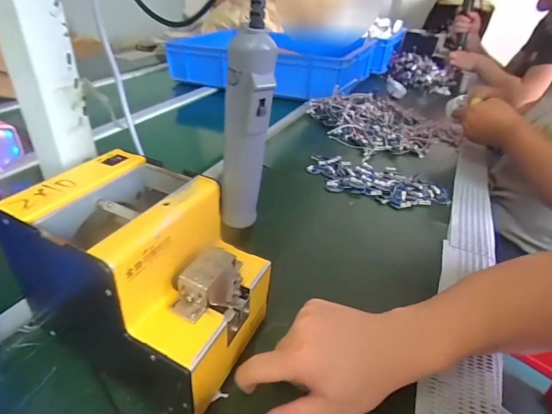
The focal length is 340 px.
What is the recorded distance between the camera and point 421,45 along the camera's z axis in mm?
1388

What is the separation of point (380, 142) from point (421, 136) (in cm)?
13.3

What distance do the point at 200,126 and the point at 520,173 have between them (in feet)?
3.132

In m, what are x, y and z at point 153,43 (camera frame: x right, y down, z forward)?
(-0.603, -0.799, 1.640)

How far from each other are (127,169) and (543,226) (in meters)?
0.675

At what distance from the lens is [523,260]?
13.70 inches

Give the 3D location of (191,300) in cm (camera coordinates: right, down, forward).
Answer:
(-6.5, 7.1, 25.9)

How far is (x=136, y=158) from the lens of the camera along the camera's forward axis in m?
0.320

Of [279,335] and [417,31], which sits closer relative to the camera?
[279,335]

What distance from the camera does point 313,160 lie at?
677mm

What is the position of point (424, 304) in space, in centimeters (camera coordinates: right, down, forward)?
(12.8, 8.4, 31.0)

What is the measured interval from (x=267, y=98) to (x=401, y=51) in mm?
1305

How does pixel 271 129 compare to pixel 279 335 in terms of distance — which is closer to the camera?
pixel 279 335

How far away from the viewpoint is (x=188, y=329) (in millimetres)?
247

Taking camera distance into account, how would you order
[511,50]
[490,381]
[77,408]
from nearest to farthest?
1. [77,408]
2. [490,381]
3. [511,50]

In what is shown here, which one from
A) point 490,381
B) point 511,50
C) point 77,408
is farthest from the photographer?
point 511,50

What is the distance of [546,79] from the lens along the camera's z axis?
1065mm

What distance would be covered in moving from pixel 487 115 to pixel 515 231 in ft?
0.712

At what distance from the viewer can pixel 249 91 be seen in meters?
0.236

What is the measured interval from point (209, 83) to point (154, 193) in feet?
2.818

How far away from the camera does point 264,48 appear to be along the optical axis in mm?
225

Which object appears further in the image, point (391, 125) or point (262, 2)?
point (391, 125)

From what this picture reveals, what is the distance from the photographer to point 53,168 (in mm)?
322
